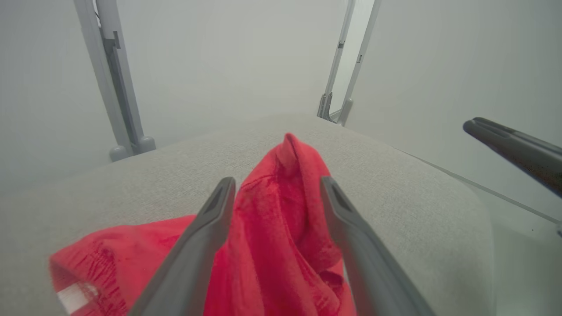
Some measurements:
Checking the point at (x=412, y=183) against the point at (x=150, y=213), the farther from the camera turns out to be the point at (x=412, y=183).
The Euclidean distance from the point at (x=442, y=220) to the point at (x=150, y=213) measures thirty-nine centimetres.
The photo places the point at (x=498, y=200) at a depth of eighty-four centimetres.
The Euclidean distance from the point at (x=498, y=200) to the point at (x=412, y=183) measures eighty-one centimetres.
Between the point at (x=452, y=277) and the point at (x=442, y=220), the one lying at greater depth is the point at (x=442, y=220).
